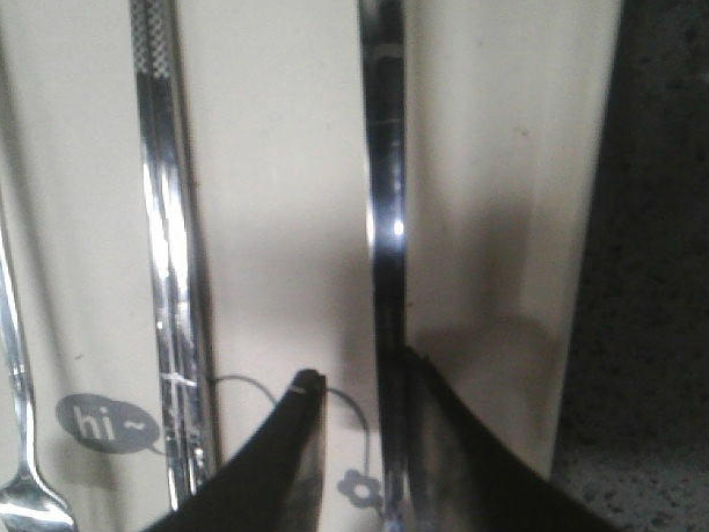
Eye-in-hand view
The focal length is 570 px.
Of the point at column 264, row 383 and the point at column 672, row 337, the camera is closer to the point at column 672, row 337.
Of the point at column 602, row 123 and the point at column 295, row 374, the camera is closer to the point at column 602, row 123.
Of the point at column 92, row 246 and the point at column 628, row 204, the camera is closer to the point at column 628, row 204.
From the viewpoint of this photo, the point at column 495, row 162 is 111 millimetres away.
